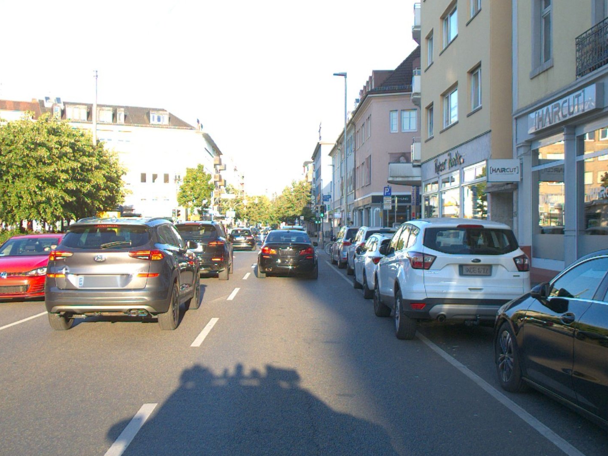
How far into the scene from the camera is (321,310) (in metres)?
13.3

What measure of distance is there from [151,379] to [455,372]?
3.22 m

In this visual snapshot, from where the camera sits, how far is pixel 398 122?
5164 centimetres

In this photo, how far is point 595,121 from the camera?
601 inches

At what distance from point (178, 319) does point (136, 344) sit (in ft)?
4.55

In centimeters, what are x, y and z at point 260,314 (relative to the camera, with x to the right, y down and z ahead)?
(-79, 149, 1248)

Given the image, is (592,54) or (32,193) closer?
(592,54)

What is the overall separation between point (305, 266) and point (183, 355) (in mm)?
12092

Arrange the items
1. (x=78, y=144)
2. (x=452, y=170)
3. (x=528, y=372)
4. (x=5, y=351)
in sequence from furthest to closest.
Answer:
(x=78, y=144) > (x=452, y=170) > (x=5, y=351) > (x=528, y=372)

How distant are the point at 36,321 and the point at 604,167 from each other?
15.7 m

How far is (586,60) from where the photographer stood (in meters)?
15.2

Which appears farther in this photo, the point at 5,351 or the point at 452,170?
the point at 452,170

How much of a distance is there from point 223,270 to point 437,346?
1128 centimetres

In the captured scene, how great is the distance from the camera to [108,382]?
682 cm

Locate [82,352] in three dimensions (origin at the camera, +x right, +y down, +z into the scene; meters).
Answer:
(-2.71, 1.45, 8.41)

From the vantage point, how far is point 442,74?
28866 millimetres

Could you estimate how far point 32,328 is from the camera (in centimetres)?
1075

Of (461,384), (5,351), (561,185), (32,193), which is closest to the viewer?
(461,384)

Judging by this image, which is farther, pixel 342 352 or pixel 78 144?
pixel 78 144

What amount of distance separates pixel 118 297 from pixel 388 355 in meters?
3.76

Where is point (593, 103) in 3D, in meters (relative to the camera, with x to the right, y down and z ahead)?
(6.07, -2.50, 14.51)

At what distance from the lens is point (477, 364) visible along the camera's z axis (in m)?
7.93

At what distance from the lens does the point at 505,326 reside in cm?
690
